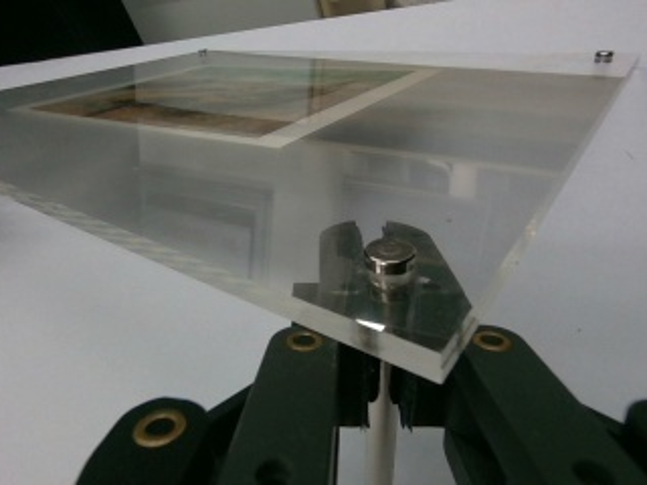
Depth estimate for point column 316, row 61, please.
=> Its depth is about 0.323 metres.
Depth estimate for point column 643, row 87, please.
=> Its depth is about 0.203 metres.
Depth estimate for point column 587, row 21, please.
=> Its depth is about 0.261 metres.
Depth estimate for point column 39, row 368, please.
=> Its depth is about 0.180 metres.
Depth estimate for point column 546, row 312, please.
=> Its depth is about 0.137 metres.
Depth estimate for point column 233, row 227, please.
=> Its depth is about 0.100 metres.
